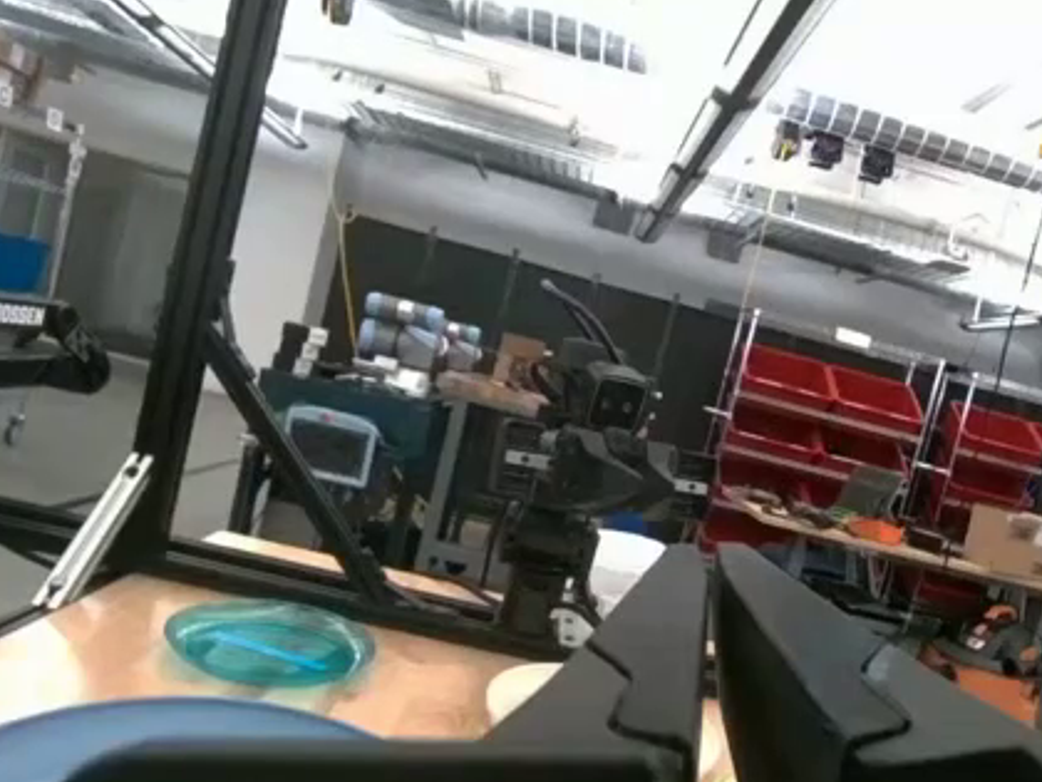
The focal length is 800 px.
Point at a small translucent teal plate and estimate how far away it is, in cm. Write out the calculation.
Pixel: (261, 644)
Edges: (172, 644), (373, 644)
Size in pixels = 373 - 172 = 201 px
True size ≈ 14.7 cm
Depth = focal length · true size / size in pixels = 800 · 14.7 / 201 = 58.5 cm
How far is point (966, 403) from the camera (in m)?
4.895
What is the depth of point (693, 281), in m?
4.814
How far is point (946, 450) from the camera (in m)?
4.862
